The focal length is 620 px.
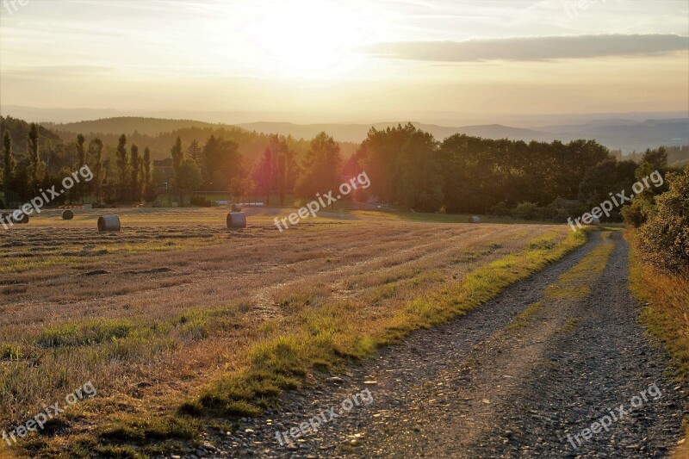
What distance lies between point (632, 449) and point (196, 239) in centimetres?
4122

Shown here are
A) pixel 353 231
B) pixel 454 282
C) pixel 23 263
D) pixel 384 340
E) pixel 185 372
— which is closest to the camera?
pixel 185 372

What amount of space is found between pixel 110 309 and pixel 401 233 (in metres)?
39.9

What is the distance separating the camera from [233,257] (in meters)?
35.2

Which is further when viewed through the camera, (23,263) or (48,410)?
(23,263)

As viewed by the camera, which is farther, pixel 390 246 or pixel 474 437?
pixel 390 246

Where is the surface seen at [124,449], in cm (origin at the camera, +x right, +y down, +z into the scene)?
(-269, 269, 758)

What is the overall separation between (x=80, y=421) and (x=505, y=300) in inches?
593

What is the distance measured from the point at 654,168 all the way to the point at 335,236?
1336 inches

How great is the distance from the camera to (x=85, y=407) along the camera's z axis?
28.5ft

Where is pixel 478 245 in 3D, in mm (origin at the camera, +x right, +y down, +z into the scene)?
(9019, 1044, 41719)

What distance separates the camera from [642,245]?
26.2 meters

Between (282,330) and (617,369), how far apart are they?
7288mm

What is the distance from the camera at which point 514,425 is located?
9.11 m

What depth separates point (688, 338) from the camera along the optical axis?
14.1 metres

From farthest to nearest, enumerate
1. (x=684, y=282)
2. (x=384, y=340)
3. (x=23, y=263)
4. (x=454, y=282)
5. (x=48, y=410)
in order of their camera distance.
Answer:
(x=23, y=263) > (x=454, y=282) > (x=684, y=282) > (x=384, y=340) > (x=48, y=410)

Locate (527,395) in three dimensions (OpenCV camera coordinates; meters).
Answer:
(3.09, 2.81, 10.47)

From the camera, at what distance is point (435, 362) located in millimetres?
12656

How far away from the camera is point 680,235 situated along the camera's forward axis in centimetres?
1938

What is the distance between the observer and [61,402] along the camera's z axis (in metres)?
8.72

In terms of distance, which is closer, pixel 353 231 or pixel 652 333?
pixel 652 333

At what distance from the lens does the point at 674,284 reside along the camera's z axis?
19.7 meters

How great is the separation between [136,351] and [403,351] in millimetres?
5477
